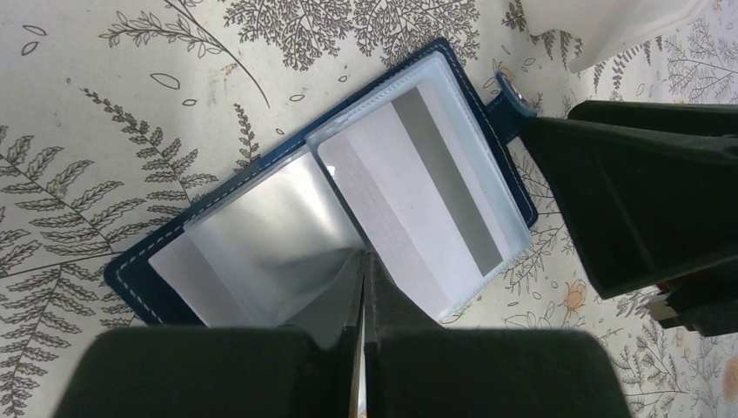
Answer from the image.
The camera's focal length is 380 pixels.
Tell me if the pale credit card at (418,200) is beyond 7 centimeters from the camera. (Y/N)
Y
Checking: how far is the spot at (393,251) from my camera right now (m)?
It's 0.147 meters away.
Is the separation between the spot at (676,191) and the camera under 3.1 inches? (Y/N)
N
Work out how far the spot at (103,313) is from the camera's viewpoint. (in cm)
I'd say 11.3 centimeters.
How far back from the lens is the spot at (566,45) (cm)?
That's 21.3 centimeters.
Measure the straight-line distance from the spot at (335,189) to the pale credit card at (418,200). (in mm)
Straight line: 34 millimeters.
